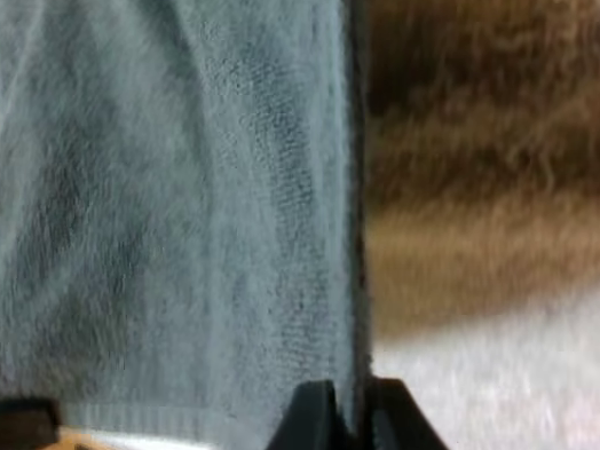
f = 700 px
Need depth of point [552, 396] from the camera. Measure in cm. Roughly is fine. Number only.
21

Estimate the camera's range to point [592, 78]. Measure in cm. Roughly is fine. Number only.
16

Please compute the straight-line distance between point [592, 78] and point [427, 231]. Measure in cm. Roughly is fine. Number only.
7

